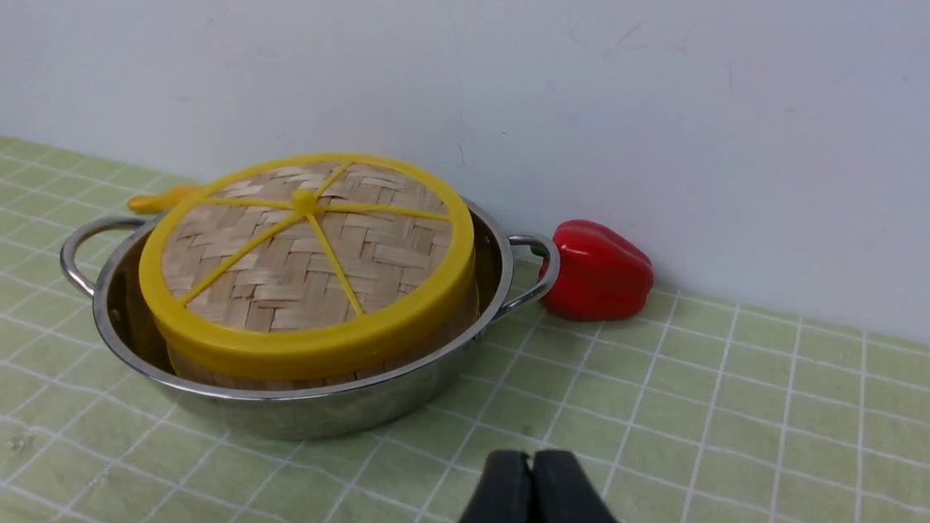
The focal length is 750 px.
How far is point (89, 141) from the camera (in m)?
0.79
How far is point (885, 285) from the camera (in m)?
0.57
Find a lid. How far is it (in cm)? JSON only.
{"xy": [307, 258], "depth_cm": 47.6}
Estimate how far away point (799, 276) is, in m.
0.59
